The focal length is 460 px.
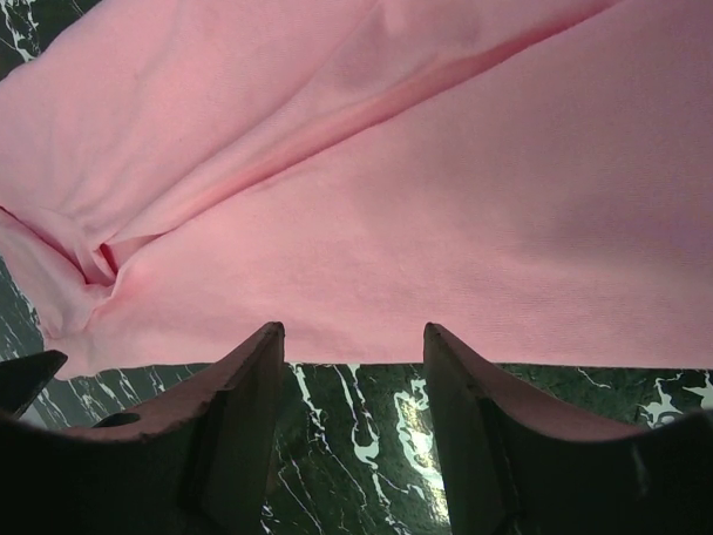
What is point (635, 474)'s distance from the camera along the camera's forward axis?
0.043m

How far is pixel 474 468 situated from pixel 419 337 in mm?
131

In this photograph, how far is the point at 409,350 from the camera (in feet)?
0.734

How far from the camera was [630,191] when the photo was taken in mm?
146

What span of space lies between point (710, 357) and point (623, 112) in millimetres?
86

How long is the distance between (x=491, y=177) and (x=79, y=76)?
9.56 inches

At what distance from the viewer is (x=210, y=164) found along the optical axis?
0.747ft

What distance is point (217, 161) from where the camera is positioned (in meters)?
0.224

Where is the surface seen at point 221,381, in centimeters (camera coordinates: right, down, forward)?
(-2.8, 2.4, 9.4)

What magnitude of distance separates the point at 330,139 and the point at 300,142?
0.014 meters

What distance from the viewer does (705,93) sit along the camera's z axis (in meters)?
0.125

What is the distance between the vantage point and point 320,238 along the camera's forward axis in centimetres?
22.1

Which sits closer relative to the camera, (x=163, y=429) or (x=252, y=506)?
(x=163, y=429)

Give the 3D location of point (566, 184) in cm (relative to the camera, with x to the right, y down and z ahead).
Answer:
(7.1, -2.8, 15.4)

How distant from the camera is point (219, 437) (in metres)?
0.080

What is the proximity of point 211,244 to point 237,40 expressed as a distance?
0.375ft

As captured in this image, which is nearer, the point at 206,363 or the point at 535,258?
the point at 535,258

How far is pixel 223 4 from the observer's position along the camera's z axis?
192mm

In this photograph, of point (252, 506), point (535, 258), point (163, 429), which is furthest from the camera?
point (535, 258)

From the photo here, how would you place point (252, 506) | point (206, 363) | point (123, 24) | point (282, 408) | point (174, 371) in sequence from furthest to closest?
point (174, 371) > point (206, 363) > point (282, 408) > point (123, 24) > point (252, 506)

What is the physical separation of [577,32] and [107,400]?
1.818ft

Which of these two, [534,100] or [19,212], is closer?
[534,100]

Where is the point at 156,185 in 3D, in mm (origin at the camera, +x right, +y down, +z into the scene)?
(-119, -49, 274)
